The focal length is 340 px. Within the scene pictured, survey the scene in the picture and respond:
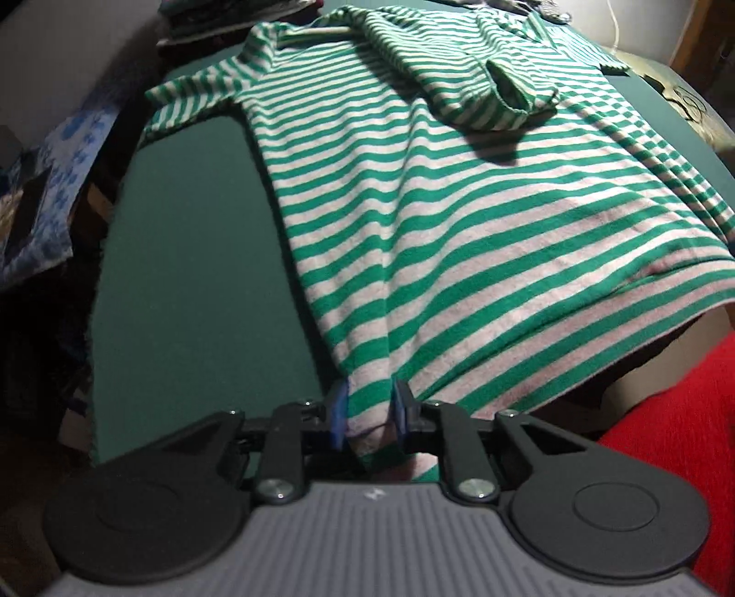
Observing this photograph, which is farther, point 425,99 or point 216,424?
point 425,99

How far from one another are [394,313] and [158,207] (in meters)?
0.228

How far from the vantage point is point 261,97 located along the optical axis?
0.294 meters

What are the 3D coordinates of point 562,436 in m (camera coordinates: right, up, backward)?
(0.050, -0.035, -0.078)

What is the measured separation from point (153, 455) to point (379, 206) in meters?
0.192

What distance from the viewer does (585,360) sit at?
0.538ft

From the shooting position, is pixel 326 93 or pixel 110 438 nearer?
pixel 110 438

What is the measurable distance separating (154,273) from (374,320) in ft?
0.564

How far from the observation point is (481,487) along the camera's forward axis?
0.060 metres

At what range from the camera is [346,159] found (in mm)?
242

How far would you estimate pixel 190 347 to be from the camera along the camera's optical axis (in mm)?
191

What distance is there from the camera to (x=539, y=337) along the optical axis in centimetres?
17.1

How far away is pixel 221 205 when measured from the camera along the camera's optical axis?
23.8 cm

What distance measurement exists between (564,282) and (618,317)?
0.042 metres

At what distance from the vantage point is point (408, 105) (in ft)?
0.887

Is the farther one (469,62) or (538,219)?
(469,62)

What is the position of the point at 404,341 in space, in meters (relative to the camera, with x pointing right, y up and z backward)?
(0.014, -0.019, -0.181)

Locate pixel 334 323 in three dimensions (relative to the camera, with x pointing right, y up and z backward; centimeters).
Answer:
(-2.4, -0.9, -18.6)

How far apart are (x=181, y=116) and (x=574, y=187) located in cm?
40.0

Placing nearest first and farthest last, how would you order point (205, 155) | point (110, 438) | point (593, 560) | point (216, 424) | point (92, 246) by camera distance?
point (593, 560) → point (216, 424) → point (110, 438) → point (205, 155) → point (92, 246)

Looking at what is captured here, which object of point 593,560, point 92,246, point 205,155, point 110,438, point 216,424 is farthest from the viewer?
point 92,246

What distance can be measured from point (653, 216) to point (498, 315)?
17.5 cm

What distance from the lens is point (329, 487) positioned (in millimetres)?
61
